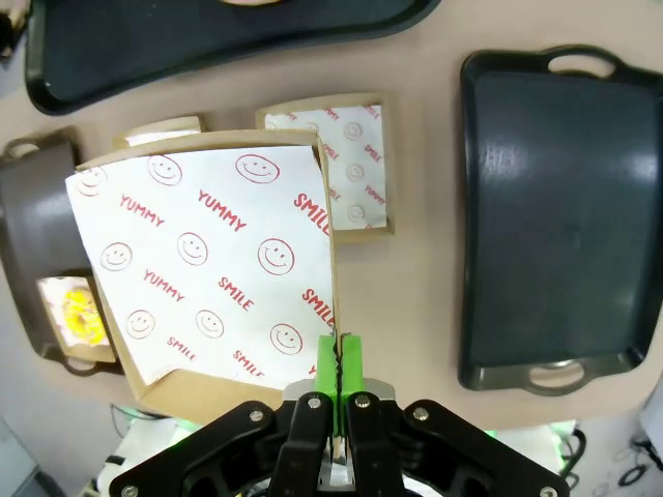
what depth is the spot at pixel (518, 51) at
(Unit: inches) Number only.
11.8
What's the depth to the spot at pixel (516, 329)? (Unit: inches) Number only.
16.4
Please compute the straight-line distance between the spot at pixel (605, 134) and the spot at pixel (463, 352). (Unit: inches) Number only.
12.1
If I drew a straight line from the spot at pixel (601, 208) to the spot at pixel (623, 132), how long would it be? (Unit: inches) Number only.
3.7
